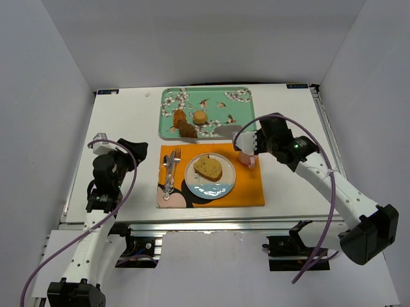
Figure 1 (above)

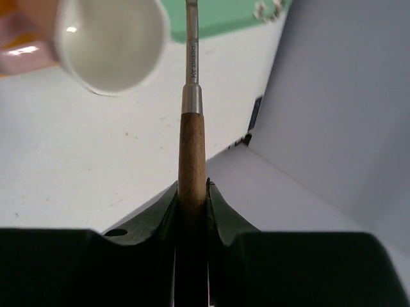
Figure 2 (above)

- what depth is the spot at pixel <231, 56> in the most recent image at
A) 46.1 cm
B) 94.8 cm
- A) 46.1 cm
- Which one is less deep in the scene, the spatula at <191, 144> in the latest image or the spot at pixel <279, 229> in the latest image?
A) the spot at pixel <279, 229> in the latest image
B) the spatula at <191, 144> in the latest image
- B) the spatula at <191, 144> in the latest image
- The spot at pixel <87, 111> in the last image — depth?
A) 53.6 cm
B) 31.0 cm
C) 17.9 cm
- B) 31.0 cm
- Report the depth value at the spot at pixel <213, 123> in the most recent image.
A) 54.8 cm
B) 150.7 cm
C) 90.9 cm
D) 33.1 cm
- A) 54.8 cm
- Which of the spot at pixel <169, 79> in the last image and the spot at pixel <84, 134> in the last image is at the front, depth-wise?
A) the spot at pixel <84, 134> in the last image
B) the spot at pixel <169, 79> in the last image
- A) the spot at pixel <84, 134> in the last image
